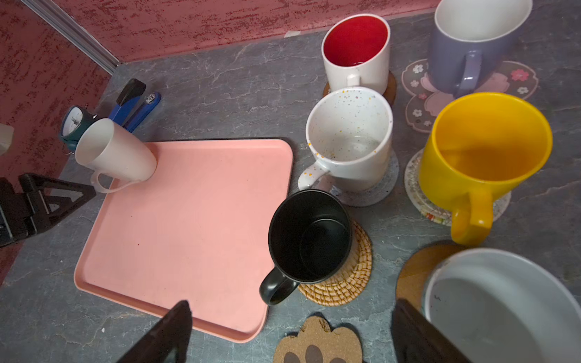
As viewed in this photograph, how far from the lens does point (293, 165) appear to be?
0.37 m

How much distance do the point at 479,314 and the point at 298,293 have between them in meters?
0.19

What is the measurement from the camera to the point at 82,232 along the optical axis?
0.47 metres

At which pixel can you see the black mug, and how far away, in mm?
[308,238], 308 mm

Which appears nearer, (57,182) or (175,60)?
(57,182)

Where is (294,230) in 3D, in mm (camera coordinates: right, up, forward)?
(4, -55, 285)

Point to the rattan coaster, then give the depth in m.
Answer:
[353,279], 0.283 m

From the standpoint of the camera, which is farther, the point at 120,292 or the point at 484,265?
the point at 120,292

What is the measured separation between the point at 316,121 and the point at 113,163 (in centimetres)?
34.7

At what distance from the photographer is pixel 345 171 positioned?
0.806ft

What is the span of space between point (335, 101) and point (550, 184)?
0.810ft

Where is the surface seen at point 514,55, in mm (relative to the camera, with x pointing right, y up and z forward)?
(301, 158, 320)

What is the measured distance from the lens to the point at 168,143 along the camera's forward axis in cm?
46.5

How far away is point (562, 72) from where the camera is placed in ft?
0.97

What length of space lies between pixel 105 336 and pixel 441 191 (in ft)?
1.66

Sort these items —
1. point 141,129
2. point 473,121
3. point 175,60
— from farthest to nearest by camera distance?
point 175,60 > point 141,129 > point 473,121

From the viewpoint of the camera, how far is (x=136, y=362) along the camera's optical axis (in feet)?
0.21

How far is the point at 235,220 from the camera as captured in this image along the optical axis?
366mm

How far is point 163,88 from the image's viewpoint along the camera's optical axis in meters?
0.56
